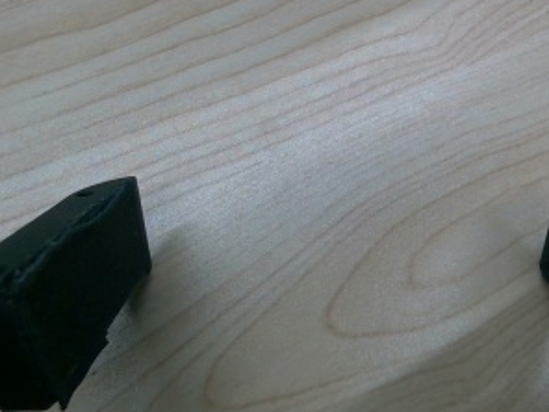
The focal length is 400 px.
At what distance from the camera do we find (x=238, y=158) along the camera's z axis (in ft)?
0.37

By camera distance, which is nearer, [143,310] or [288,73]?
[143,310]

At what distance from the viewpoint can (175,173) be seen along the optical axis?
0.11 m

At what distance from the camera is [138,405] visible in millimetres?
92

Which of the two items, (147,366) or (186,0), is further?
(186,0)

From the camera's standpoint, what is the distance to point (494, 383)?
0.283ft

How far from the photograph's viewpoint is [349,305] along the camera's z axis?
0.314 ft

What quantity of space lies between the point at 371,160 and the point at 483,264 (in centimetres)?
4.0

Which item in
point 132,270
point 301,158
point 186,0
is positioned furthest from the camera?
point 186,0

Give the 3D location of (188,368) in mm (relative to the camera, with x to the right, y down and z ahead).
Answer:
(-19, 37, 94)

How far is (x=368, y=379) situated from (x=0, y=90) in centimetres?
13.2

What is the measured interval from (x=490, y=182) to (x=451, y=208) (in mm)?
14

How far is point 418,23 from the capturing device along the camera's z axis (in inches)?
5.01

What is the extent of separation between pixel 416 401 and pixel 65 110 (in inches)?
4.82

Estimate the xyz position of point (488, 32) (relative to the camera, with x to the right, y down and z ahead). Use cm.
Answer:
(7.0, -5.7, 12.4)

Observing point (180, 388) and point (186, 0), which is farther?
point (186, 0)

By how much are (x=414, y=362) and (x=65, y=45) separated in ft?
0.45

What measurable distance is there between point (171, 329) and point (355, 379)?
4.4cm

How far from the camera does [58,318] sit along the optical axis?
6.4cm

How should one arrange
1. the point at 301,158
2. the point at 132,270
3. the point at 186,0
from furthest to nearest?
the point at 186,0 > the point at 301,158 > the point at 132,270

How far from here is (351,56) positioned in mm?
124

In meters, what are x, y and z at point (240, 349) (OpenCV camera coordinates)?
(-0.008, 0.033, 0.094)

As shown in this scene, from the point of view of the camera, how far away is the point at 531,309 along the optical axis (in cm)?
9.1
